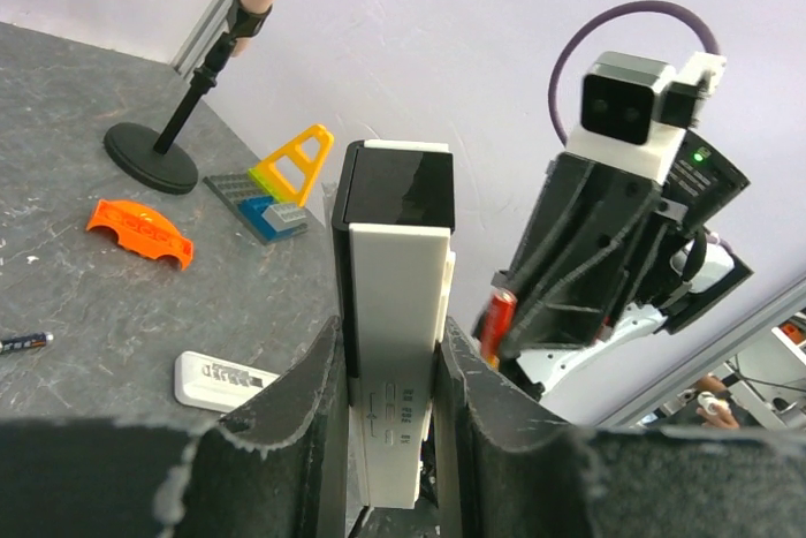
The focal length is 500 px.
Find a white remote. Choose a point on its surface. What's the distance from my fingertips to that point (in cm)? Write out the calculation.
Where the fingertips would meet: pixel (394, 327), depth ≈ 14.9 cm
White remote: pixel (215, 383), depth ≈ 41.7 cm
Forward = object depth - fingertip depth = 41.7 - 14.9 = 26.8 cm
Right of the fingertips ≈ -15.4 cm
Down from the fingertips ≈ 8.3 cm
Total distance = sqrt(forward^2 + right^2 + down^2) = sqrt(26.8^2 + (-15.4)^2 + 8.3^2) = 32.0 cm
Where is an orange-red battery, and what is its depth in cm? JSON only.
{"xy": [500, 312], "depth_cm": 23.1}
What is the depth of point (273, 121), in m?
0.925
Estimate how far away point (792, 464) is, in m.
0.033
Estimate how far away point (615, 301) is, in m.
0.285
